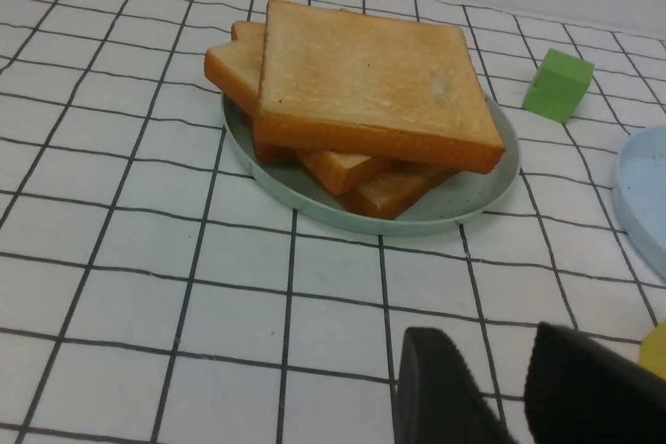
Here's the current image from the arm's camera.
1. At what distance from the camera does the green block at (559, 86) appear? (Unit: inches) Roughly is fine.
15 in
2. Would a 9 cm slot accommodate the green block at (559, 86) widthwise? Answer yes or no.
Yes
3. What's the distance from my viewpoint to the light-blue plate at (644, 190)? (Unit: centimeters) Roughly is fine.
36 cm
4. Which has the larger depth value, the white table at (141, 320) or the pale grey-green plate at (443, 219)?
The pale grey-green plate
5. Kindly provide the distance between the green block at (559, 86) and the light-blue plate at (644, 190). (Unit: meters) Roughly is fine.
0.09 m
